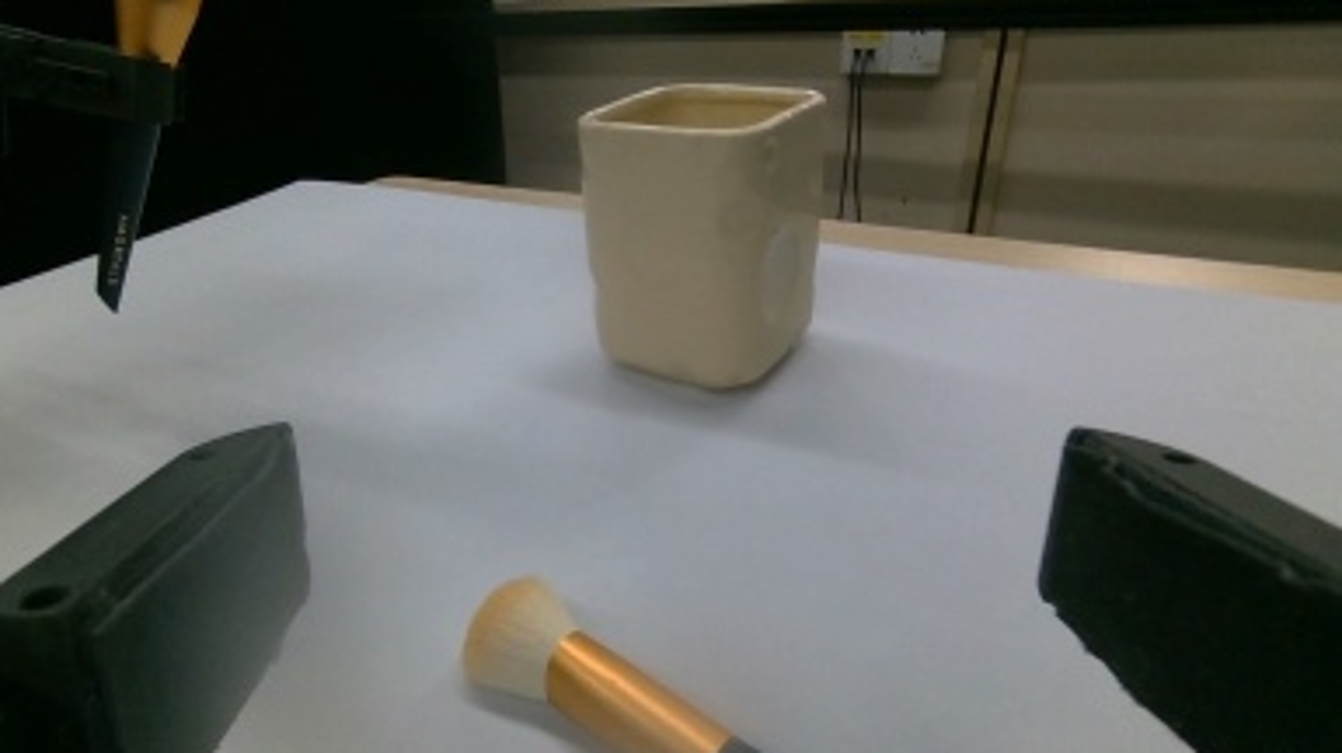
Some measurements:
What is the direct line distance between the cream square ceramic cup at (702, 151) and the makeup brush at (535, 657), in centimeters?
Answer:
About 18 cm
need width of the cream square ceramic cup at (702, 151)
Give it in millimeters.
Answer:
About 96 mm
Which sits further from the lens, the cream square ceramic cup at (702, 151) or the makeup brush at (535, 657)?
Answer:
The cream square ceramic cup
